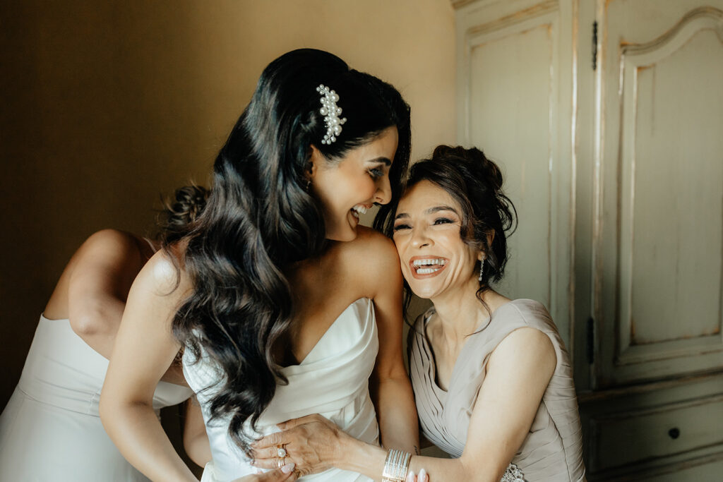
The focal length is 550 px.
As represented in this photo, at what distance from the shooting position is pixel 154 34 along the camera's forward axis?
1771 mm

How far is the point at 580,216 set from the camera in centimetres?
190

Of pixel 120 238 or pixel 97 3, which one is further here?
pixel 97 3

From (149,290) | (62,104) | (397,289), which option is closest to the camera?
(149,290)

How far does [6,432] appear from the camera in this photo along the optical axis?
1.38m

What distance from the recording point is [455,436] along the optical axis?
1.29 m

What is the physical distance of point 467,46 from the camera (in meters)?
2.36

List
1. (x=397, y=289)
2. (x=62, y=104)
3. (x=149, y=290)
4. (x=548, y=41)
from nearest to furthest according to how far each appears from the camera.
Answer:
(x=149, y=290)
(x=397, y=289)
(x=62, y=104)
(x=548, y=41)

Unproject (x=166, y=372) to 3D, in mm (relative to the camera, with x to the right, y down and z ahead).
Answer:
(-457, 307, 1282)

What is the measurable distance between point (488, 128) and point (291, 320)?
4.92ft

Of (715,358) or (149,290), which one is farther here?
(715,358)

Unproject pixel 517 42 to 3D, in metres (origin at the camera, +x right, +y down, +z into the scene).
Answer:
(0.59, -0.75, 2.07)

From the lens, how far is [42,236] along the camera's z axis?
161cm

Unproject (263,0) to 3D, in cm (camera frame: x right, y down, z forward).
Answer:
(-36, -88, 201)

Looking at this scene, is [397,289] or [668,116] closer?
[397,289]

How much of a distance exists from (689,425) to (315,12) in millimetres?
2183

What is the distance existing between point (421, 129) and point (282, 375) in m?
1.58

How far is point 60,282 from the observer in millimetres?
1412

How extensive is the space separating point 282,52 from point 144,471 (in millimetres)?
1523

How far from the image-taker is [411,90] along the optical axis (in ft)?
7.78

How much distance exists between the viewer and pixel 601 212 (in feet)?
6.19

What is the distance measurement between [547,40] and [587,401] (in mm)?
1304

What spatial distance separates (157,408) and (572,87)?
64.6 inches
